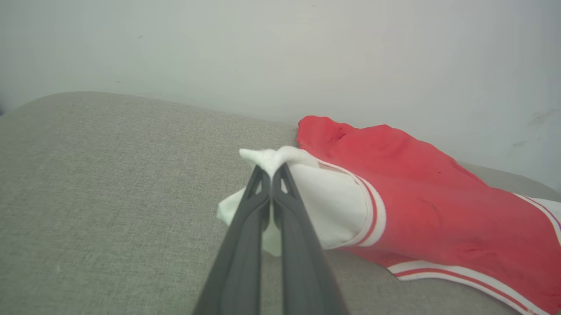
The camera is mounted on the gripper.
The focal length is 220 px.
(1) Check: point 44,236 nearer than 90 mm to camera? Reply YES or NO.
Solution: NO
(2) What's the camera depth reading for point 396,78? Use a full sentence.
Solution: Point 396,78 has a depth from the camera of 478 mm.
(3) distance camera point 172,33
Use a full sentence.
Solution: The camera depth at point 172,33 is 419 mm.
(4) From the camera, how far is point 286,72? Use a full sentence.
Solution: Point 286,72 appears at a camera distance of 469 mm.
